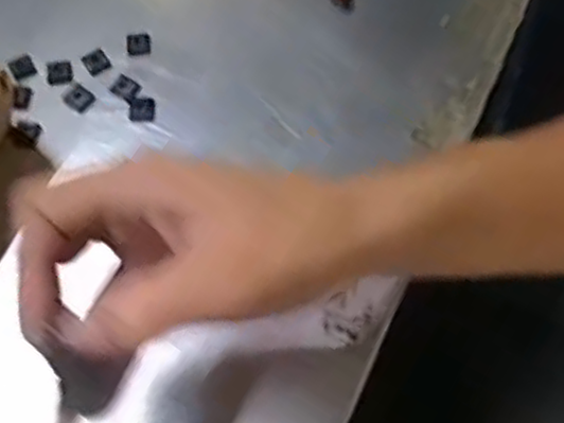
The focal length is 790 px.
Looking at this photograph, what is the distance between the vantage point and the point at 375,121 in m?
0.431

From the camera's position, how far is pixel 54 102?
42.7 cm

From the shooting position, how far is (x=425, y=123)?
43.0cm

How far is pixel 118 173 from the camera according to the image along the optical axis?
259 mm

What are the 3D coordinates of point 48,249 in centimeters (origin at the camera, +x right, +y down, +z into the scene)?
(-8.0, 1.3, 26.5)

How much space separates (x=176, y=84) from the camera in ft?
1.425

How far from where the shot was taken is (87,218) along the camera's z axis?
10.39 inches

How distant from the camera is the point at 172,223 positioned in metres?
0.259

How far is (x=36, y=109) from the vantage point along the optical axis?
426mm

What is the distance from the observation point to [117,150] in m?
0.418

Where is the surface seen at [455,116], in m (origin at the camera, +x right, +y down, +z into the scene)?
(0.092, -0.052, 0.431)

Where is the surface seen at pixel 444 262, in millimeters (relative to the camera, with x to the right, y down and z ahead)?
(65, 20, 324)
